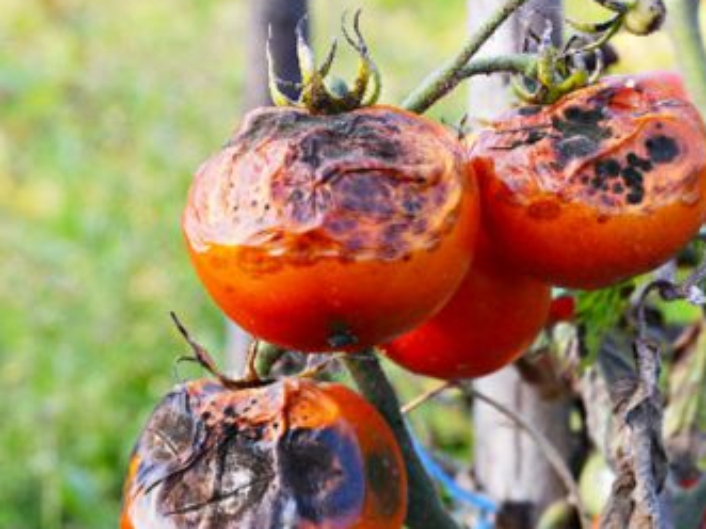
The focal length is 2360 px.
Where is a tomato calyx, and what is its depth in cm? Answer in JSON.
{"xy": [329, 84], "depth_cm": 54.7}
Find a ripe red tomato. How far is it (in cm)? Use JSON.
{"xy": [333, 225], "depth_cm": 53.0}
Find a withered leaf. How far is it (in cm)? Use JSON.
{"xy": [636, 510], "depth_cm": 60.4}
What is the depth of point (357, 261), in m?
0.530
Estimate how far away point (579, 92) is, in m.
0.571
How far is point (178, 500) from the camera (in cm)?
55.9
